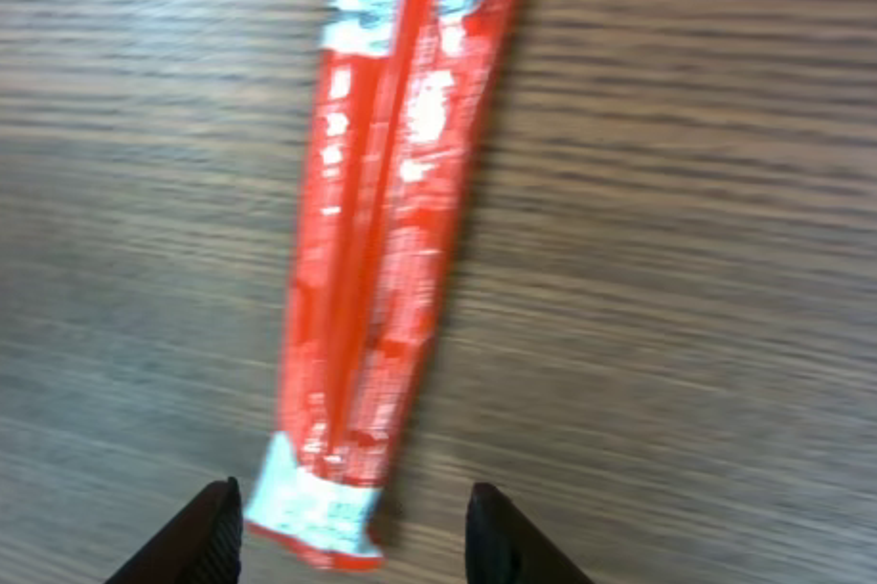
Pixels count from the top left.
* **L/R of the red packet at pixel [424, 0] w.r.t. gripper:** right
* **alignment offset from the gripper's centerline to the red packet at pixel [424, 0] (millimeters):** right 12, then up 71
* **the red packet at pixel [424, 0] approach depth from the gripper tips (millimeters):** 39
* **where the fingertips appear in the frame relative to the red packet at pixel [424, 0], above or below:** below
